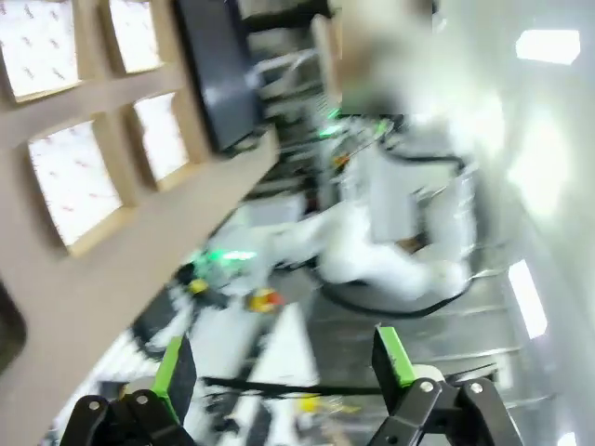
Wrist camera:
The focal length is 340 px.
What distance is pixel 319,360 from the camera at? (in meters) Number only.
3.716
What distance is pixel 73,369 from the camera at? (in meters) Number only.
0.325
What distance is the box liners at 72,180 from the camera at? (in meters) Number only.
0.352
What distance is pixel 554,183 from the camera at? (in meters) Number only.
2.483
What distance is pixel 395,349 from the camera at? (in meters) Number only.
0.112
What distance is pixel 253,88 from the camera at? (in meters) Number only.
0.856
